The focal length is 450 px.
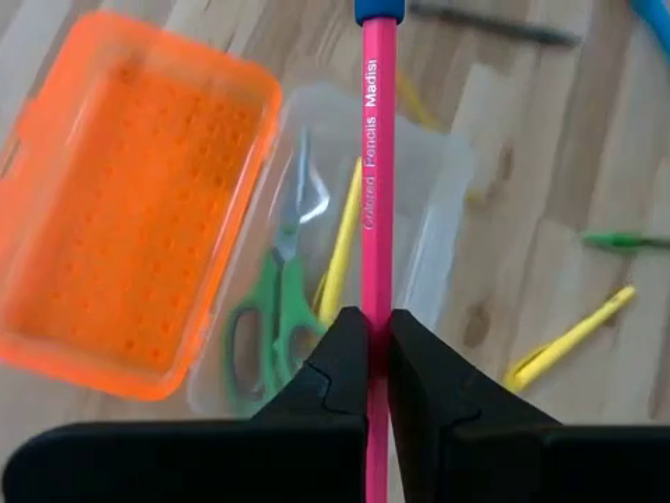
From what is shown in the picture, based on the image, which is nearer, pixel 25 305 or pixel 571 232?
pixel 25 305

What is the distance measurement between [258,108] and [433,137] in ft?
0.405

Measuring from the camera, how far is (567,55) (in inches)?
14.97

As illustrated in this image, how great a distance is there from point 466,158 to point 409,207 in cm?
5.3

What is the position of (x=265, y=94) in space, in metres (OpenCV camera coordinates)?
(-0.047, -0.106, 0.307)

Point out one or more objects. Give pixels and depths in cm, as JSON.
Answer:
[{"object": "pink coloured pencil", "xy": [377, 168], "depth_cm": 9.6}]

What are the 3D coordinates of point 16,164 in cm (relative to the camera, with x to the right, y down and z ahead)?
(-18.6, -5.1, 26.5)

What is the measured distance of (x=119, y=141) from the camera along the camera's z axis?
30.2 centimetres

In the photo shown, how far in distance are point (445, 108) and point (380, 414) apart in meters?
0.307

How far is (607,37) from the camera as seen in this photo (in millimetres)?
391

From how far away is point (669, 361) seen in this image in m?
0.355

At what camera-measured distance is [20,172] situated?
0.881 feet

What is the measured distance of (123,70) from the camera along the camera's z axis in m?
0.308

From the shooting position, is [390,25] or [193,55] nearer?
[390,25]

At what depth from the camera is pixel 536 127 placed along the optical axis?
36.5 cm

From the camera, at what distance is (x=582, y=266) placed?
0.354 metres

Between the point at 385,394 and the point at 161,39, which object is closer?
the point at 385,394

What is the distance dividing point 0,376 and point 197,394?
0.127 metres
